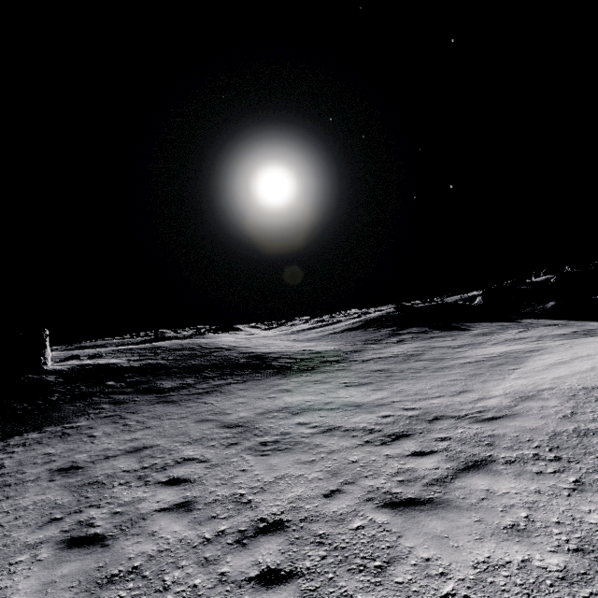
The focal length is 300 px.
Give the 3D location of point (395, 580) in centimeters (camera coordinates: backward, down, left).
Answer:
(-361, 340, -117)

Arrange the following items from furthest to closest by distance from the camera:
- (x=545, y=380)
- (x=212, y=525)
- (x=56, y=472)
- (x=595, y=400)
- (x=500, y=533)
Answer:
(x=545, y=380) → (x=56, y=472) → (x=595, y=400) → (x=212, y=525) → (x=500, y=533)

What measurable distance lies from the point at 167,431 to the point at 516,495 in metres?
10.2

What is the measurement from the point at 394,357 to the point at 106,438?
49.7 ft

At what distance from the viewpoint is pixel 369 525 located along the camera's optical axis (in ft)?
15.4

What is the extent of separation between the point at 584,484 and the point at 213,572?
5749 millimetres

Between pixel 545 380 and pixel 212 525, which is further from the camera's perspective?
pixel 545 380

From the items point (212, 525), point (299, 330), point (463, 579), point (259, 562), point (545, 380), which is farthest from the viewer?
point (299, 330)

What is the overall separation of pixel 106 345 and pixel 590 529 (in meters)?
50.8

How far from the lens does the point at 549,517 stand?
13.5 feet

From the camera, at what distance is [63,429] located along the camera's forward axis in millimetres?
12328

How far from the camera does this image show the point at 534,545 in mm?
3707

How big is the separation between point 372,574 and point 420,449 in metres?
3.68

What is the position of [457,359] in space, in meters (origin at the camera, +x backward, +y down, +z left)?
(-15.82, 3.19, -8.38)

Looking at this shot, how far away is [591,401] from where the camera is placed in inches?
284

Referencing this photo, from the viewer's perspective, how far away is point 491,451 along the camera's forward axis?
6.20 m

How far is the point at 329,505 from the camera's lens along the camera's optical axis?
538 cm

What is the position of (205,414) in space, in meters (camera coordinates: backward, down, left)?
(-12.05, 4.65, 3.78)

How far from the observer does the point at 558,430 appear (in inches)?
248

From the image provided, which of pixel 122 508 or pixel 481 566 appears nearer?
pixel 481 566

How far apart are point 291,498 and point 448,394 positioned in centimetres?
706

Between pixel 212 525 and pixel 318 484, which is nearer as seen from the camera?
pixel 212 525

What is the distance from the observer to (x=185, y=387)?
16.8 m
